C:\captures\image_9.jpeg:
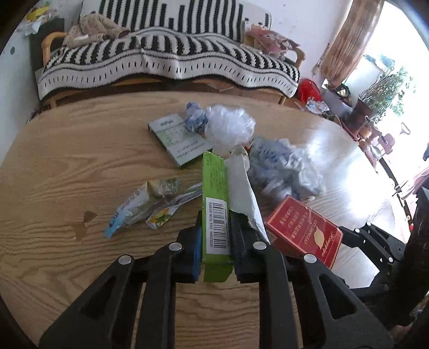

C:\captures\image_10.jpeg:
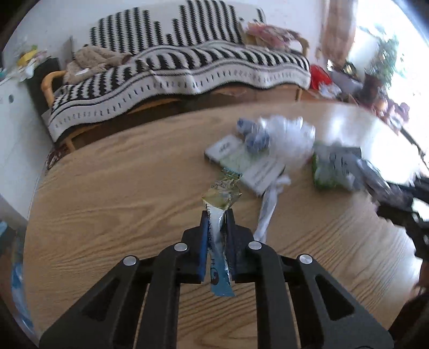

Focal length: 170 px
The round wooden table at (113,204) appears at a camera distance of 19.2 centimetres.
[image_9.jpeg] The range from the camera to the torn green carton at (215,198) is 11.6 centimetres.
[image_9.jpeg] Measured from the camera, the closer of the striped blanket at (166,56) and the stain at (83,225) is the stain.
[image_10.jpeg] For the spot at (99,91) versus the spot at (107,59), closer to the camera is the spot at (99,91).
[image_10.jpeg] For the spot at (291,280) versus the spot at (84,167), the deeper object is the spot at (84,167).
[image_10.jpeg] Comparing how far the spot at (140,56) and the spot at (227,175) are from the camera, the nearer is the spot at (227,175).
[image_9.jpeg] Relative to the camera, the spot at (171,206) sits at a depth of 17.8 centimetres.
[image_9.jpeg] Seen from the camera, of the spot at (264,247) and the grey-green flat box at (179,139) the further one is the grey-green flat box at (179,139).
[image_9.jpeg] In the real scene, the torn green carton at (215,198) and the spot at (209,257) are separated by 4.4 centimetres, point to point.
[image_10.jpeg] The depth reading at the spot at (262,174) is 20.7 centimetres.
